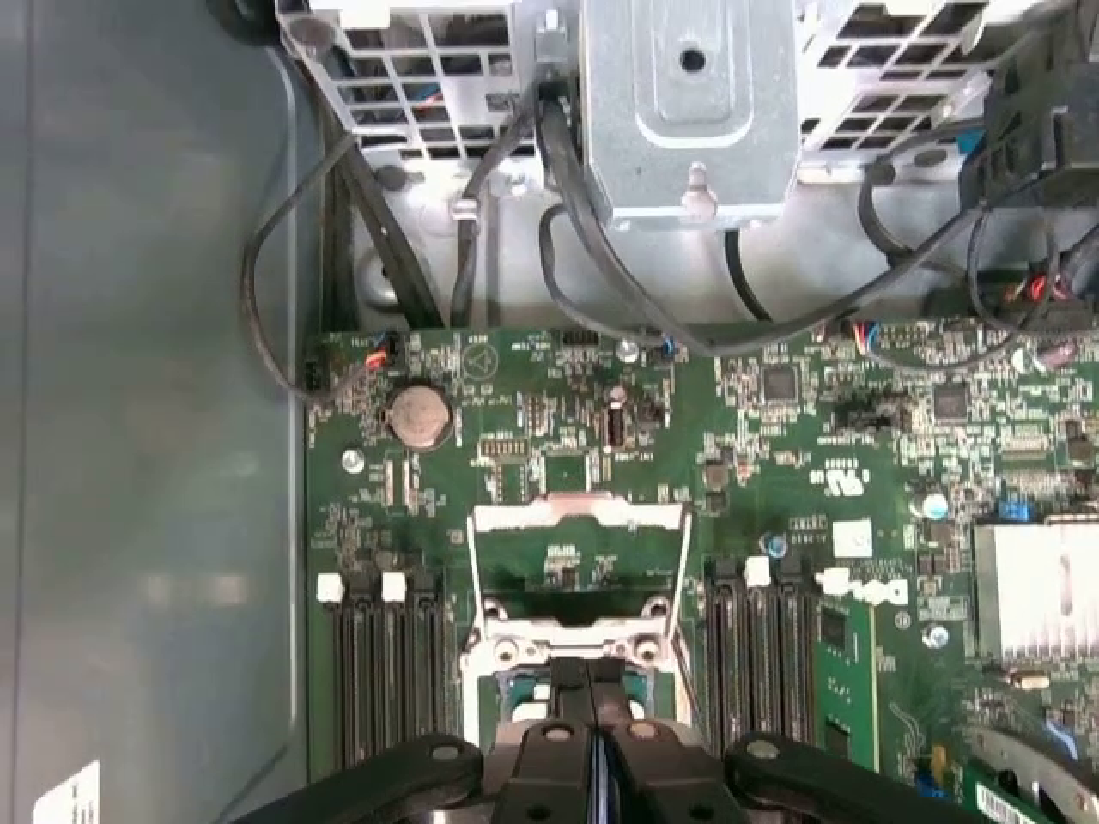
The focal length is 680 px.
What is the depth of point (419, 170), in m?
0.25
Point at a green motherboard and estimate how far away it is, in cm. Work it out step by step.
Location: (856, 498)
Endpoints: (309, 543), (1083, 582)
Span in pixels = √((1083 − 309)² + (582 − 543)²) = 775 px
True span ≈ 25.5 cm
Distance from the camera = focal length × true span / span in pixels = 680 × 25.5 / 775 = 22.4 cm
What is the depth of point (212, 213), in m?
0.18
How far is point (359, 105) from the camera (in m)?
0.20
